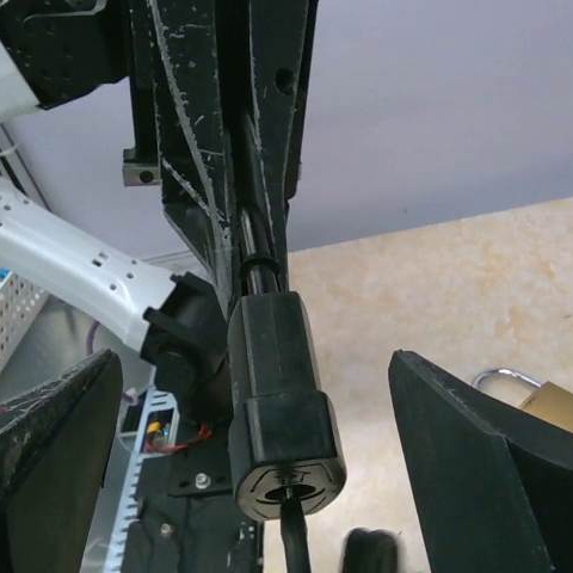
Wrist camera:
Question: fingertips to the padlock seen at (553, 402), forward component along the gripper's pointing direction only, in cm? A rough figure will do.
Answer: 12 cm

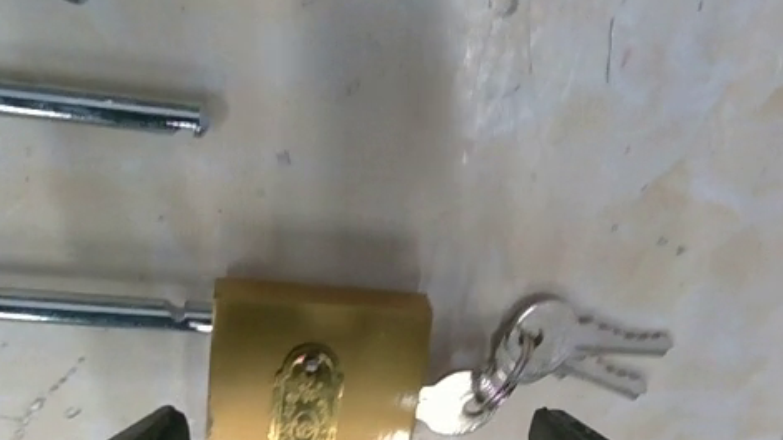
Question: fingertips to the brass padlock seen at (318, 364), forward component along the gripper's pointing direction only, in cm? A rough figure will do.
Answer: 1 cm

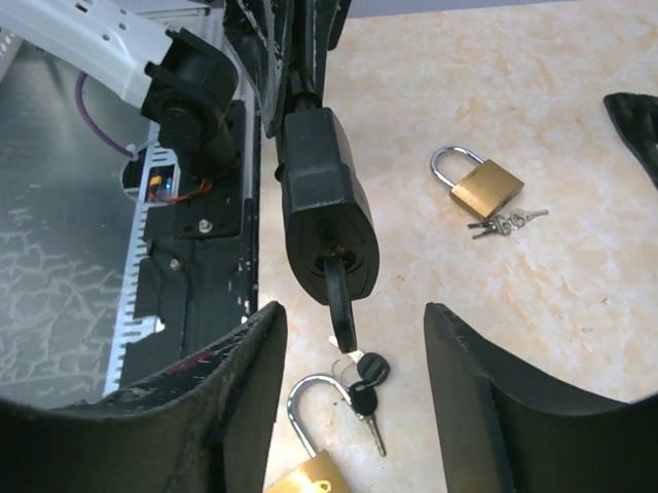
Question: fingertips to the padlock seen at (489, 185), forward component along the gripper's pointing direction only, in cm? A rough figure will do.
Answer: 28 cm

